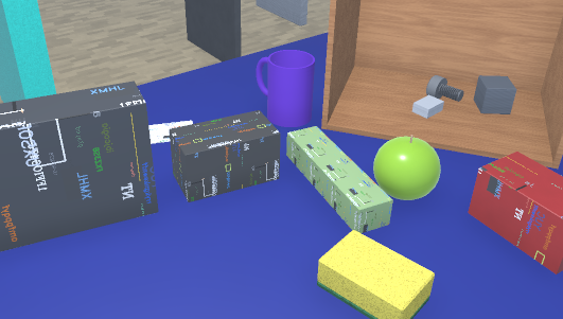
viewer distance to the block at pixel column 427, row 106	91cm.
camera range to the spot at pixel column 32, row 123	59cm.
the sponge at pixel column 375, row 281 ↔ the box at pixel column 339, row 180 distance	17cm.
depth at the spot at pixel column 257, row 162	75cm.
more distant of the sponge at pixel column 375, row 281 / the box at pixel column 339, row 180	The box.
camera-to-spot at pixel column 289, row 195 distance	75cm.
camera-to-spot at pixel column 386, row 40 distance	102cm.
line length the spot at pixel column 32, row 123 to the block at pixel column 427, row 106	59cm.
